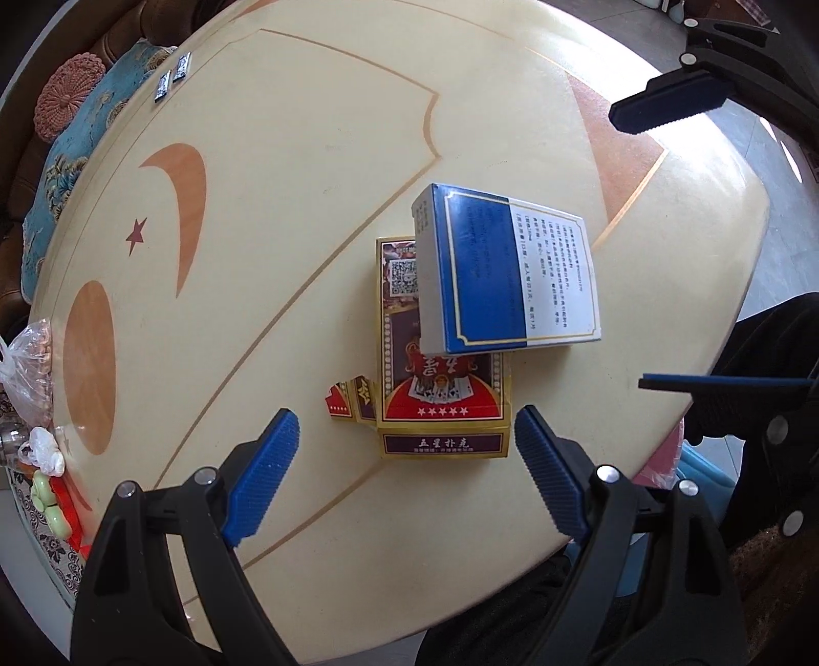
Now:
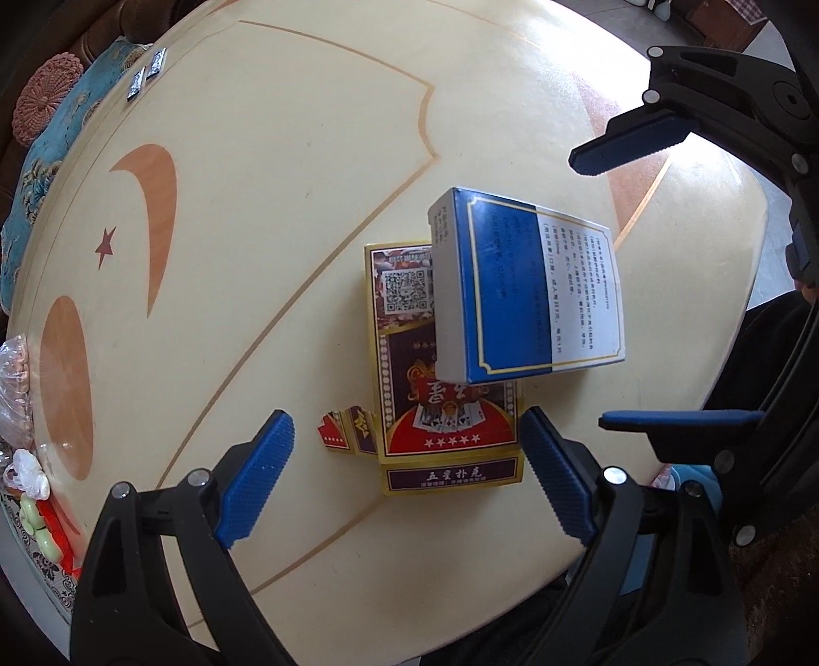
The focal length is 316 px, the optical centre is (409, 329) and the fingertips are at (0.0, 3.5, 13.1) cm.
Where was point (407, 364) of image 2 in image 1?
[406, 339]
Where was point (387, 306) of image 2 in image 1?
[392, 289]
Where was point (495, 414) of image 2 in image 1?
[483, 389]
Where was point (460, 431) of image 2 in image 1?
[450, 403]
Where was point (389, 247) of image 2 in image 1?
[397, 240]
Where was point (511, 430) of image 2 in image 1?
[497, 406]
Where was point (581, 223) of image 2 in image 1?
[554, 213]
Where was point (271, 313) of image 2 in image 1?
[289, 295]
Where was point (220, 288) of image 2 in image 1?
[245, 273]
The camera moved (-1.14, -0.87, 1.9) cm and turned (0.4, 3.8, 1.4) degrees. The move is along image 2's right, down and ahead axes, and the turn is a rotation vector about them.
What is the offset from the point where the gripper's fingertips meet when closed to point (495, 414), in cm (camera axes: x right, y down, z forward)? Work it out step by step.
In image 1: (483, 389)
Lens distortion: too large to triangulate
Estimated depth ≈ 11.8 cm
Right of the camera ≈ 3.4 cm
Down from the camera ≈ 3.3 cm
Offset = (right, down, depth) - fingertips = (3.4, 3.3, 11.8) - (0.0, 3.5, 13.1) = (3.4, -0.2, -1.3) cm
If I closed now, would that point be between the fingertips? maybe
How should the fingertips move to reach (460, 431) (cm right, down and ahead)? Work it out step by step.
In image 1: (450, 403)
Lens distortion: too large to triangulate
Estimated depth ≈ 11.8 cm
Right of the camera ≈ 2.0 cm
Down from the camera ≈ 4.0 cm
Offset = (right, down, depth) - fingertips = (2.0, 4.0, 11.8) - (0.0, 3.5, 13.1) = (2.0, 0.5, -1.3) cm
If I closed now, would that point be between the fingertips? yes
